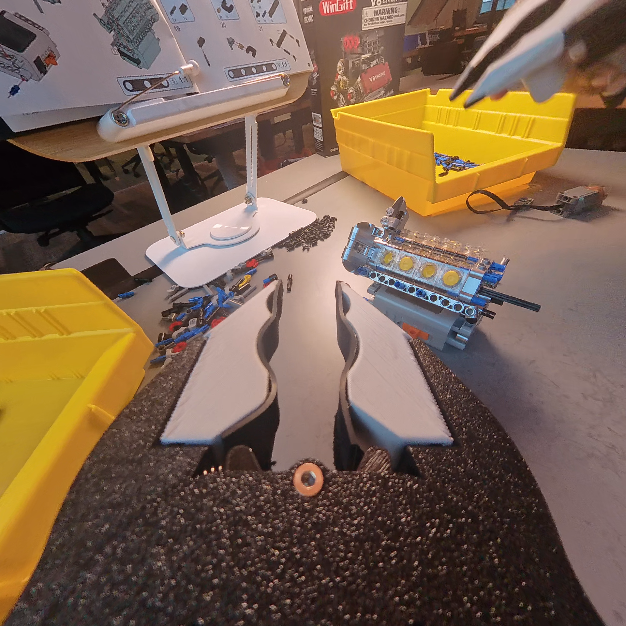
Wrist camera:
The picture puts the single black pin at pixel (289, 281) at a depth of 293 mm.
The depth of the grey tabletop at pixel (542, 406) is 173 mm.
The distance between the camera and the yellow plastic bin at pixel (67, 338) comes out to 203 mm.
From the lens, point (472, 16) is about 3479 mm away.
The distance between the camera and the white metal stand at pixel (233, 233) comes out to 376 mm.
